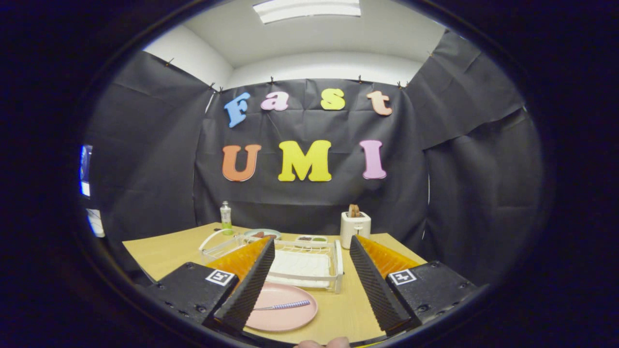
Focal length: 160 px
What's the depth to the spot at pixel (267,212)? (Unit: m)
0.960

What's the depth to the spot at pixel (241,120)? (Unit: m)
1.056

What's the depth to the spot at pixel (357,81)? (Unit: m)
1.106

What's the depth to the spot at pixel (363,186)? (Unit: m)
0.970

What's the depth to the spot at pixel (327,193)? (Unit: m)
0.971

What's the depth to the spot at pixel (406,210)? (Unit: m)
0.911

